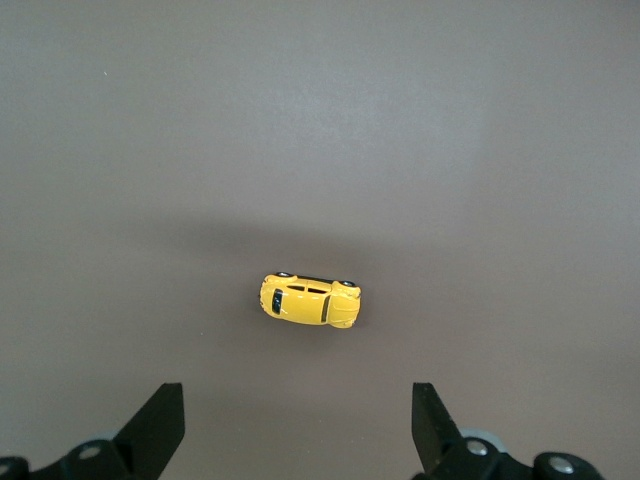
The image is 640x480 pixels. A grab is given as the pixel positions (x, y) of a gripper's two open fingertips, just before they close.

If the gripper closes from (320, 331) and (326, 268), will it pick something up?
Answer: Yes

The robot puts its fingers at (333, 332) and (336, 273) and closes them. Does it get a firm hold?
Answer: Yes

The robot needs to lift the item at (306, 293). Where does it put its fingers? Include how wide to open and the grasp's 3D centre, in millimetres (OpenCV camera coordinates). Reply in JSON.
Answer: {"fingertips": [[311, 334], [312, 259]], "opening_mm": 83, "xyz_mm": [-12, 56, 413]}

